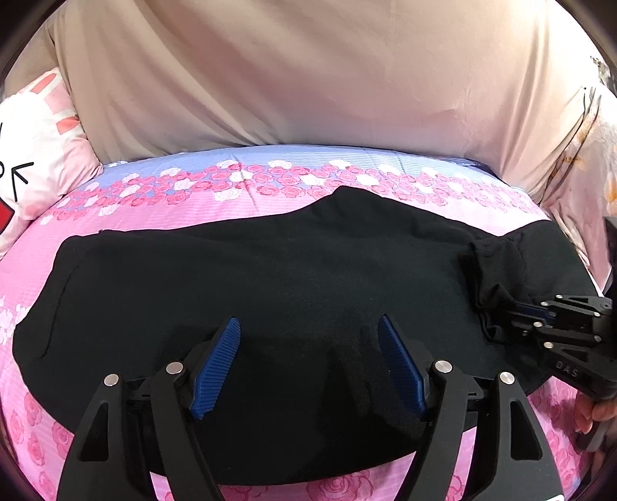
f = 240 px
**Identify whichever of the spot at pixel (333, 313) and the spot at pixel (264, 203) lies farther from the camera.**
spot at pixel (264, 203)

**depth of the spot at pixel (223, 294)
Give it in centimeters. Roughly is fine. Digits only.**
15

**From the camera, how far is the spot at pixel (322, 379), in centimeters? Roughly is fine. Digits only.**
12

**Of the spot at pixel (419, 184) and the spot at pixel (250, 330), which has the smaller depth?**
spot at pixel (250, 330)

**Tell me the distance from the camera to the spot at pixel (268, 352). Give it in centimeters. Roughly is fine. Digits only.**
13

